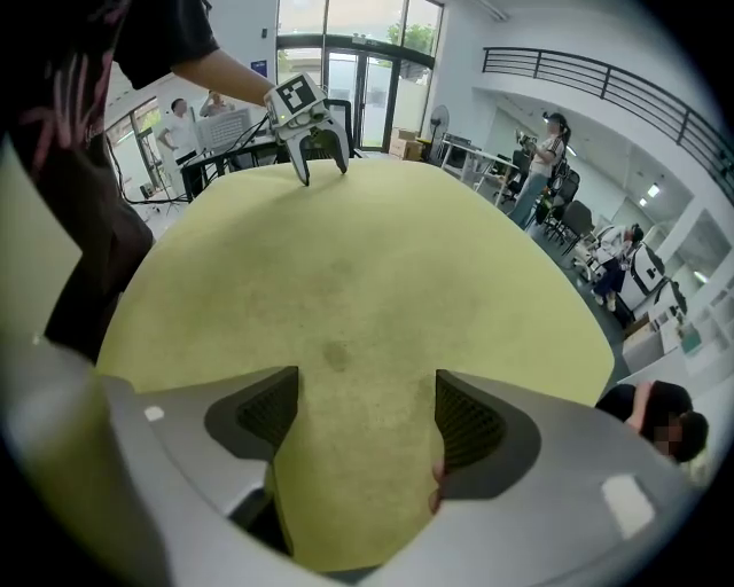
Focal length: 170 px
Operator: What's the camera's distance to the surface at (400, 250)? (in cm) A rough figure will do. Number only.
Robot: 21
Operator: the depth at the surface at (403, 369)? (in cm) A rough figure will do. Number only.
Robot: 13
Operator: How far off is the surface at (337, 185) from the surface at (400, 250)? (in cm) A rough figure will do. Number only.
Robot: 22
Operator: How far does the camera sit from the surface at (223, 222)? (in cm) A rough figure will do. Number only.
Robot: 23
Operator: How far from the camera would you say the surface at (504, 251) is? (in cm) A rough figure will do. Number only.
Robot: 23
